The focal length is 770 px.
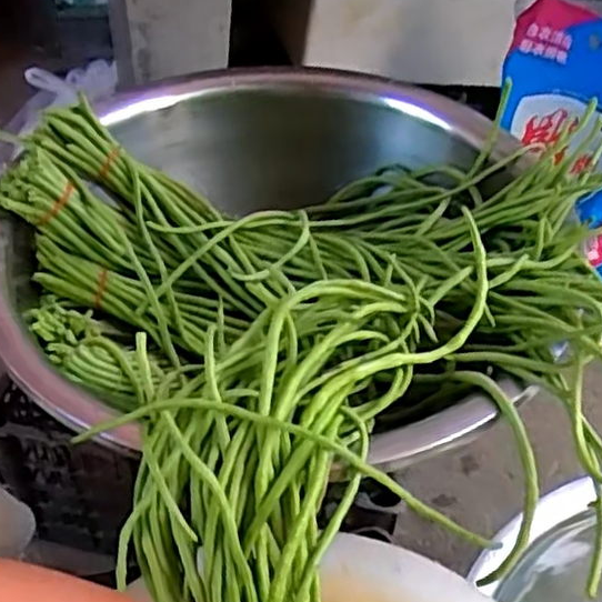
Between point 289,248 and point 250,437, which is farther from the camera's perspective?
point 289,248

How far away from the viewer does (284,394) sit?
21.02 inches

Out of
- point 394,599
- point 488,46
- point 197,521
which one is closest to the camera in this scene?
point 197,521

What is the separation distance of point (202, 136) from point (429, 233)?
323mm

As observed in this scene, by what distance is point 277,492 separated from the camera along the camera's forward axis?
1.642 feet

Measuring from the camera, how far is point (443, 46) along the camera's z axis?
149.0cm

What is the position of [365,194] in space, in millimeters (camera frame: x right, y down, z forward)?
(79, -129, 969)

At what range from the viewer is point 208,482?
491 millimetres

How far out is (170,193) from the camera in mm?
803

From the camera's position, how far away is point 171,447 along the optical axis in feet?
1.69

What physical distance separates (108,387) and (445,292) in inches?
12.23

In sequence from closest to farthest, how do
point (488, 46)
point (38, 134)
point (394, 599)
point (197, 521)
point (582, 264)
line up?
1. point (197, 521)
2. point (394, 599)
3. point (582, 264)
4. point (38, 134)
5. point (488, 46)

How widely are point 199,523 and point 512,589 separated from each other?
1.382 feet

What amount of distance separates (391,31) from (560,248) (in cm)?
88.1

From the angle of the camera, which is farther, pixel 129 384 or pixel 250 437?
pixel 129 384

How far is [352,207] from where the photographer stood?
949 millimetres

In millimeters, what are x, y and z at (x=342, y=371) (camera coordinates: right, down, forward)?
(30, 52, 558)

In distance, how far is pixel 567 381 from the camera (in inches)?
23.39

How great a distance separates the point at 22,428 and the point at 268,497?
36.5 cm

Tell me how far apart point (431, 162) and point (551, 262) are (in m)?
0.26

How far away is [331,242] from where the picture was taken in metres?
0.79

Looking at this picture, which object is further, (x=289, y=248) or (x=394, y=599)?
(x=289, y=248)

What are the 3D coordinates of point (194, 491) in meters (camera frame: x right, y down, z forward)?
(-0.070, 0.126, 0.500)
